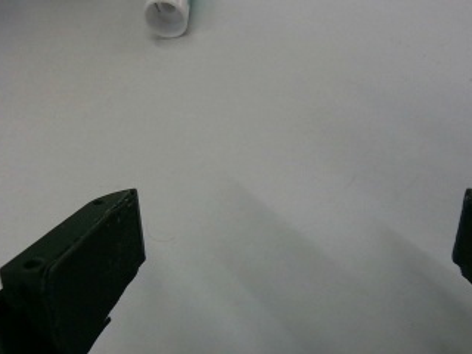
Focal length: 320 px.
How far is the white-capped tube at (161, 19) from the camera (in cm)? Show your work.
Real span ≈ 2.4 cm
Endpoints: (146, 19), (188, 19)
Span in pixels = 188 - 146 = 42 px
Distance from the camera = focal length × real span / span in pixels = 320 × 2.4 / 42 = 18.3 cm
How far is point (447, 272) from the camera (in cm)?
11.2
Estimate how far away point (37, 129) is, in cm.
17.5
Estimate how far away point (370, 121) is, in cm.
14.8
